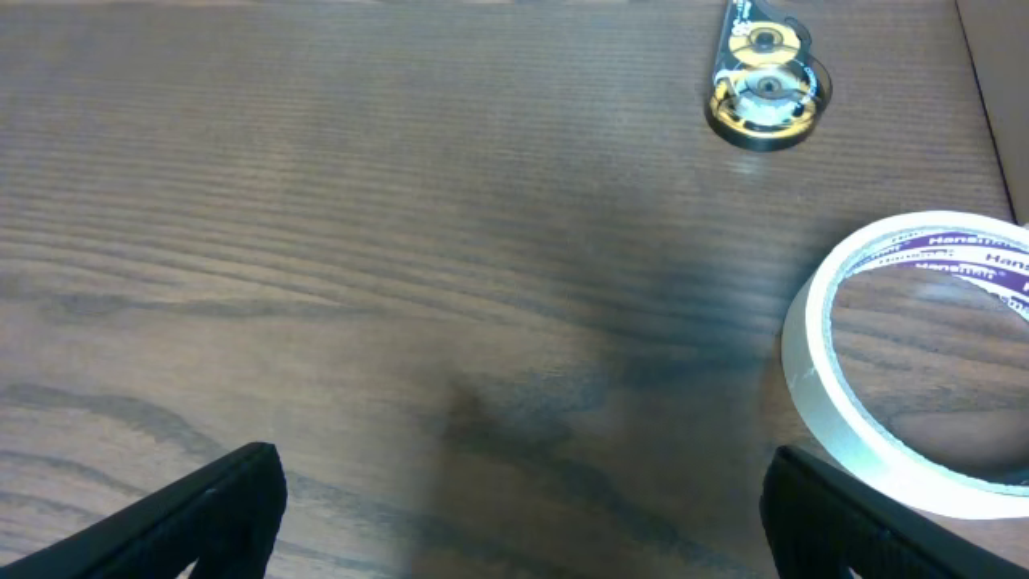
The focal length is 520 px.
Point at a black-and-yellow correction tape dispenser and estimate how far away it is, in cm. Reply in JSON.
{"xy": [769, 79], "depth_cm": 21.3}
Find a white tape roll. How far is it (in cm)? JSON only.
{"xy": [970, 246], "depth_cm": 16.8}
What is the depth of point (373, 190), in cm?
23.2
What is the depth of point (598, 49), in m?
0.251
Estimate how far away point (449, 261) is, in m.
0.211
